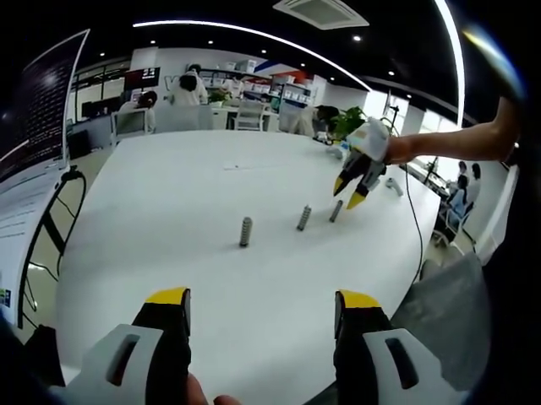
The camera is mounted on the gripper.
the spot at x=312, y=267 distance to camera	29 cm
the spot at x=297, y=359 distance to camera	16 cm
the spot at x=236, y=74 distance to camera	442 cm
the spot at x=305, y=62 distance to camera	455 cm
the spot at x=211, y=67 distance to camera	399 cm
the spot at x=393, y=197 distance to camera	69 cm
